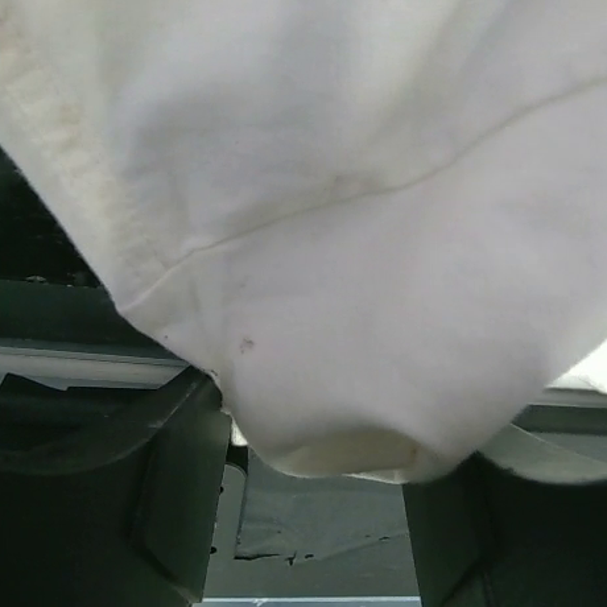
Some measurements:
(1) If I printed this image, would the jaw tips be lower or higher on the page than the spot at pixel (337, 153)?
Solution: In the image, the jaw tips appear lower than the spot at pixel (337, 153).
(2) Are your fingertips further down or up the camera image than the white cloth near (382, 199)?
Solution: In the camera image, the fingertips appear further down.
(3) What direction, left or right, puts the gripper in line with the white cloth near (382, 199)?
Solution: From what I can see, right.
